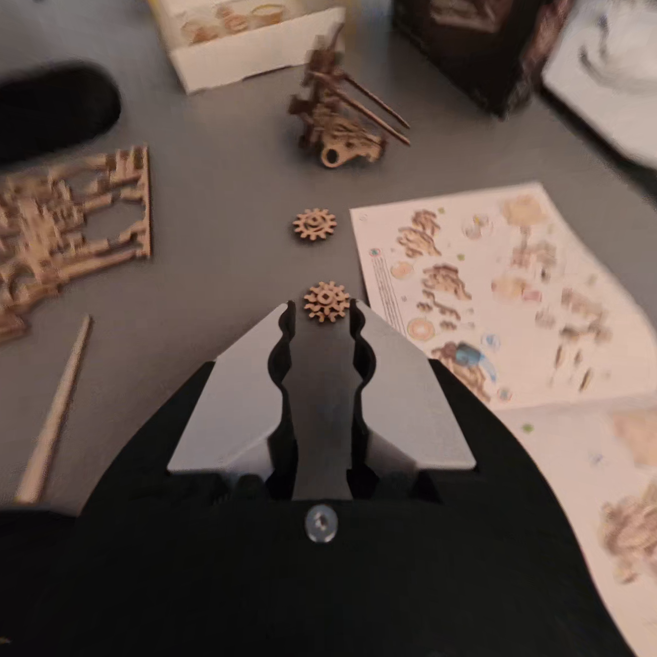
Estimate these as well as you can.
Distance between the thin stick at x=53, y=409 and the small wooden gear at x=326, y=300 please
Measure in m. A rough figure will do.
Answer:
Around 0.17 meters.
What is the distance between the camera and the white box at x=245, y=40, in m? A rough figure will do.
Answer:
Around 0.26 meters.
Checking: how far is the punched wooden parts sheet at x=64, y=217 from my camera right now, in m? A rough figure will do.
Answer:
Around 0.22 meters.
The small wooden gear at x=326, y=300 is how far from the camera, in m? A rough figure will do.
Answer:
Around 0.17 meters.
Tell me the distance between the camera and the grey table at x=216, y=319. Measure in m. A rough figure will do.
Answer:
Around 0.18 meters.
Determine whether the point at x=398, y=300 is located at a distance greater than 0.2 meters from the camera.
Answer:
No.
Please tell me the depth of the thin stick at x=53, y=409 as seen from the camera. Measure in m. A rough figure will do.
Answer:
Around 0.16 meters.
